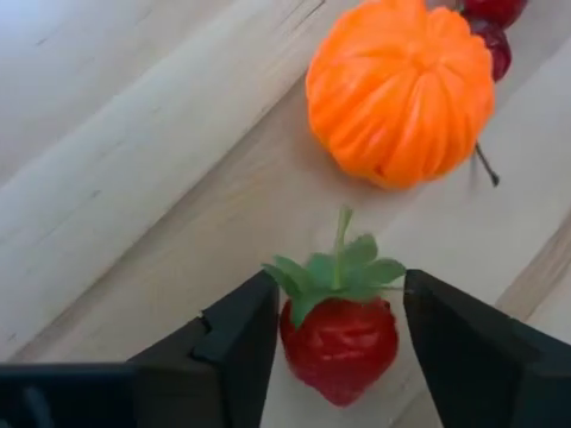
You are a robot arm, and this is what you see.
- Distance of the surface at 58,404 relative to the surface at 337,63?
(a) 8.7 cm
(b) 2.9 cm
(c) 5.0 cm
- (a) 8.7 cm
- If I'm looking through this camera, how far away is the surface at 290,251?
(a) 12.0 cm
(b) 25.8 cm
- (a) 12.0 cm
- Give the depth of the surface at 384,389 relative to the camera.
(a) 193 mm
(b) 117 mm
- (b) 117 mm
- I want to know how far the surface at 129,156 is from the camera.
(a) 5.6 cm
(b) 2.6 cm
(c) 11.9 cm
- (c) 11.9 cm
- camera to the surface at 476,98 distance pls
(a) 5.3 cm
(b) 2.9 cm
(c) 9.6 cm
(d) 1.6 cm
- (c) 9.6 cm
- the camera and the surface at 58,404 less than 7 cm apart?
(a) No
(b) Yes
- (b) Yes
